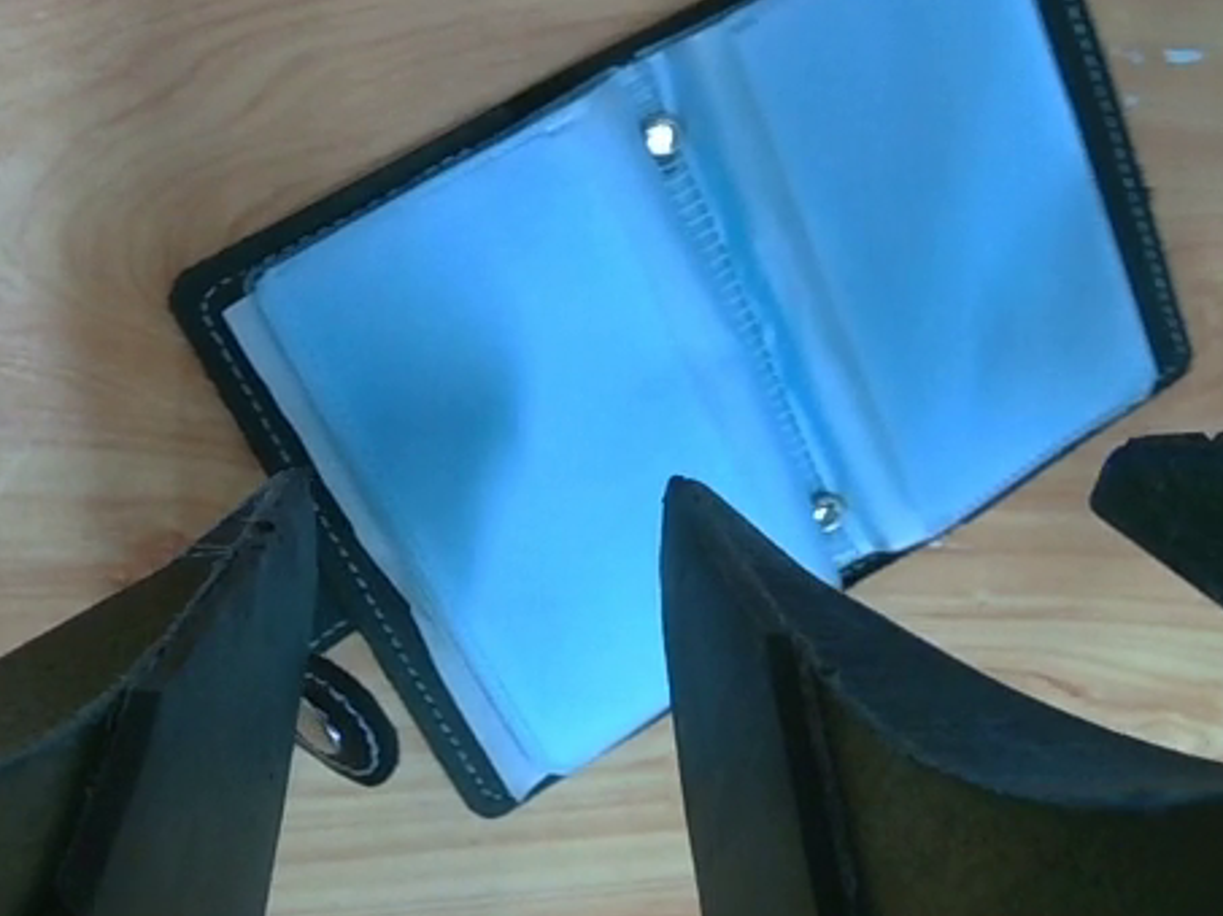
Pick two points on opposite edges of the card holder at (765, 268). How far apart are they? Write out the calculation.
Actual size: about 10.0 cm
Opposite edges: (590, 60), (864, 570)
Size in the image = sqrt((864 - 590)^2 + (570 - 60)^2) = 579 px
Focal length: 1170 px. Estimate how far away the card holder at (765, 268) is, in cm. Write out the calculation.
Depth = focal length * actual size / size in the image = 1170 * 10.0 / 579 = 20.2 cm
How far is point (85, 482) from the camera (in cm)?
17.2
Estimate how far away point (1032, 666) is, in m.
0.228
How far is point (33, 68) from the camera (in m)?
0.160
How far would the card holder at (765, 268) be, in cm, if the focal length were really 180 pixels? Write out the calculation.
Depth = focal length * actual size / size in the image = 180 * 10.0 / 579 = 3.1 cm
